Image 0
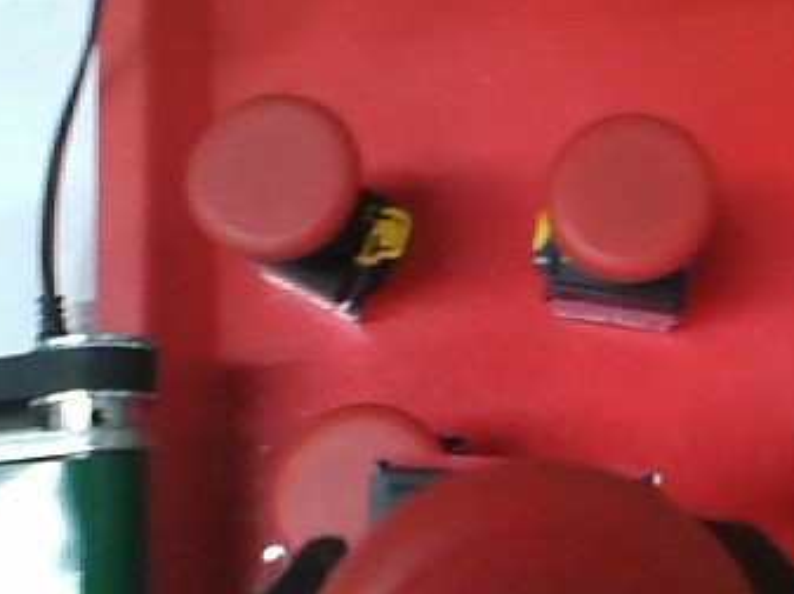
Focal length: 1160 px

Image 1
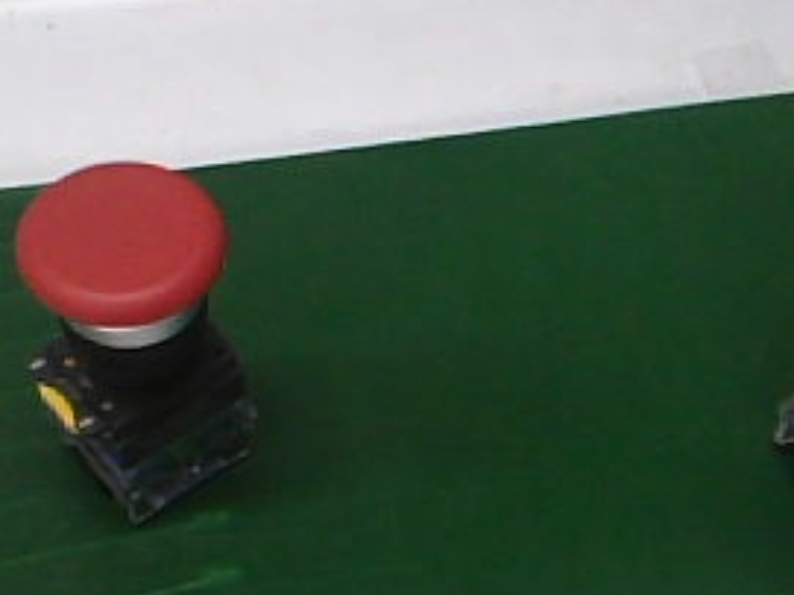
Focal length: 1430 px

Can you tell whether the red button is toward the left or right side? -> left
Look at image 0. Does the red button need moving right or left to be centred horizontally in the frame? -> right
